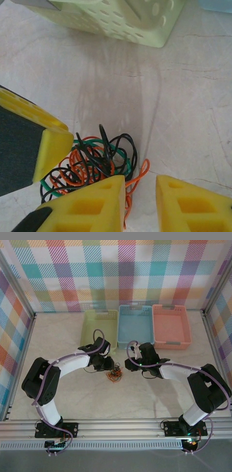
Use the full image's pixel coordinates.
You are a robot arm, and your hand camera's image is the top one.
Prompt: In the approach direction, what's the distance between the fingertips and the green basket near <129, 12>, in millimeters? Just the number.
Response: 77

